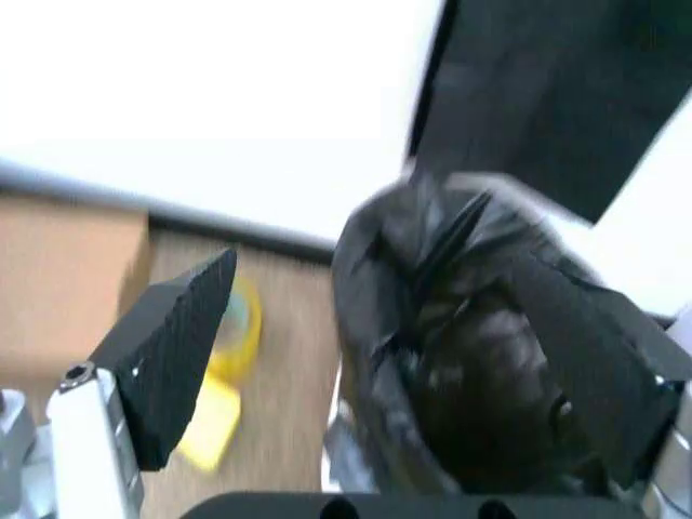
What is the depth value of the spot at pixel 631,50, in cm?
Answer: The depth is 39.2 centimeters.
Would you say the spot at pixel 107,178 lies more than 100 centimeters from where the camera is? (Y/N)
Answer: N
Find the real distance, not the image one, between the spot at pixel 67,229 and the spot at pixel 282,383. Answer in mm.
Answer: About 352 millimeters, straight-line.
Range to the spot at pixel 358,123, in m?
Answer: About 0.539 meters.
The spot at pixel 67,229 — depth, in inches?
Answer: Somewhere near 19.7 inches.
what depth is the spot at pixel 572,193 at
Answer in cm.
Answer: 50.4 centimeters or so.
